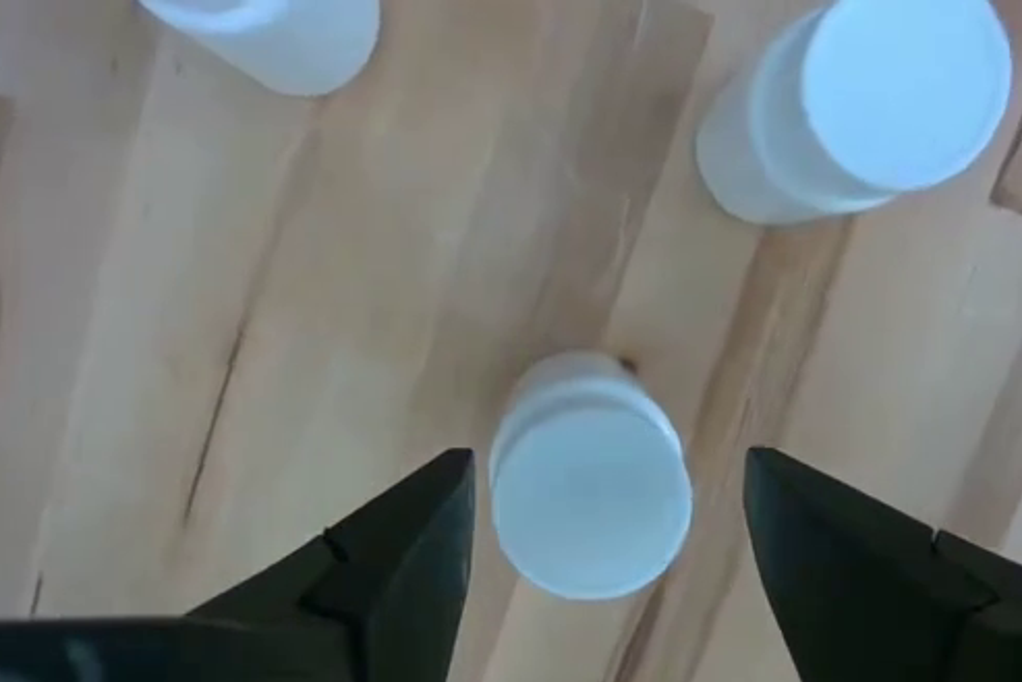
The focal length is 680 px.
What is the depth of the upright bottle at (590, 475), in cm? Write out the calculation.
Actual size ≈ 3.4 cm
Opposite edges: (490, 485), (684, 467)
Size in the image = √((684 - 490)² + (485 - 467)²) = 195 px
Depth = focal length · actual size / size in the image = 680 · 3.4 / 195 = 11.9 cm
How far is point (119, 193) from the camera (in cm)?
17.6
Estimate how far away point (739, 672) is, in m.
0.197
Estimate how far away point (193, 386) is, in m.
0.183
